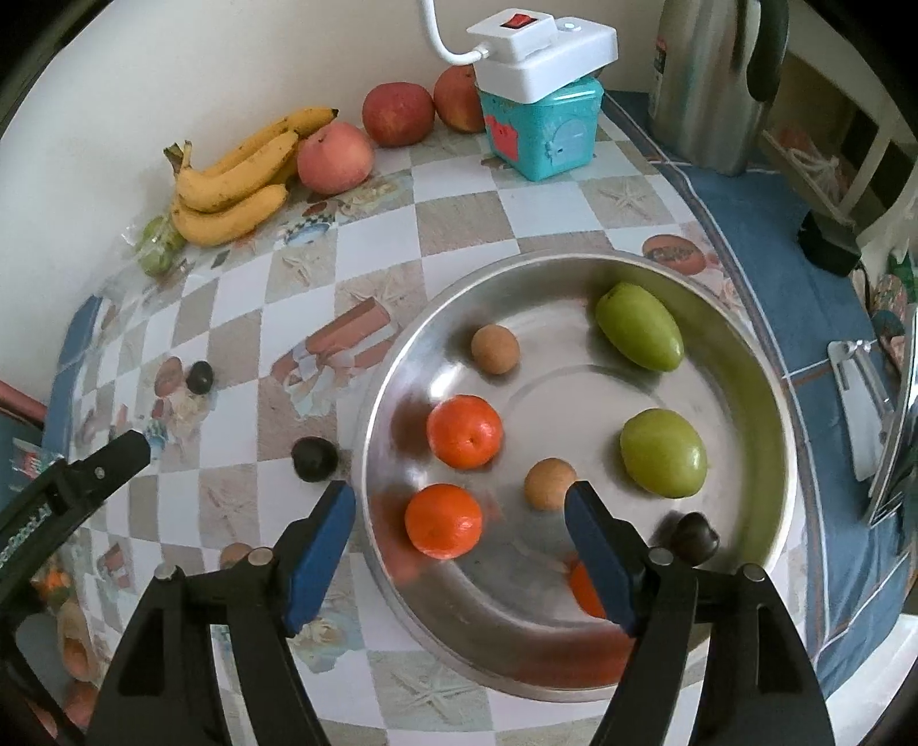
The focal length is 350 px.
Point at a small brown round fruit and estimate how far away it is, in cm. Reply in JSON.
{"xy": [495, 348], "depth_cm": 18.3}
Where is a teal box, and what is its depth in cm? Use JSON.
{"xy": [543, 138], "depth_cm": 20.0}
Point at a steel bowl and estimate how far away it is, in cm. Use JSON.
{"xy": [498, 612], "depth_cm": 15.6}
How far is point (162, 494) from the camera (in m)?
0.22
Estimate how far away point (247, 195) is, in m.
0.26
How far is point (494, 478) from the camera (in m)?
0.18
